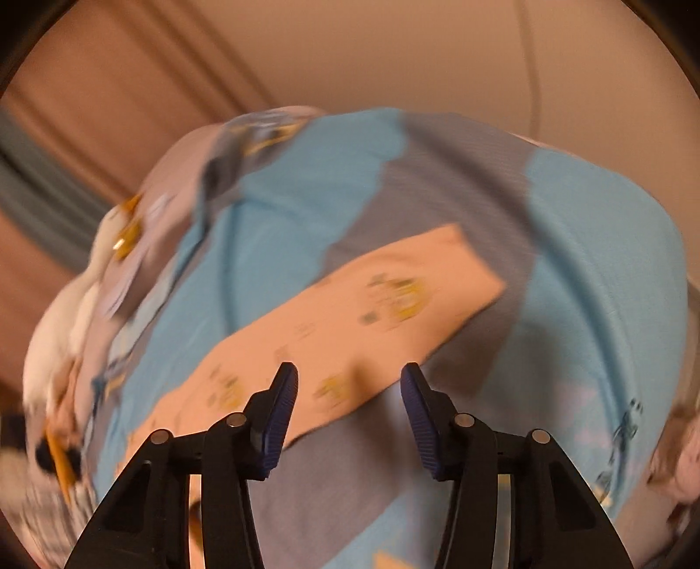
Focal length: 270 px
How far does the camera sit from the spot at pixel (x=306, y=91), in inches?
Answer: The depth of the spot at pixel (x=306, y=91) is 35.6 inches.
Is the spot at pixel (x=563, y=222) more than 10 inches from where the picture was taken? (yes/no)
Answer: no
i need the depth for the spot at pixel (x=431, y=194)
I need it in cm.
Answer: From the lens, the spot at pixel (x=431, y=194) is about 20.2 centimetres away.
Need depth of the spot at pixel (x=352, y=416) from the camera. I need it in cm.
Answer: From the lens, the spot at pixel (x=352, y=416) is about 16.3 centimetres away.
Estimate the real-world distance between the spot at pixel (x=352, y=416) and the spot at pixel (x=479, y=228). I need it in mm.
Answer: The vector from the spot at pixel (x=352, y=416) to the spot at pixel (x=479, y=228) has a length of 154 millimetres.
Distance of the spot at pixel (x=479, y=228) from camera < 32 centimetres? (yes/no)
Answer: yes
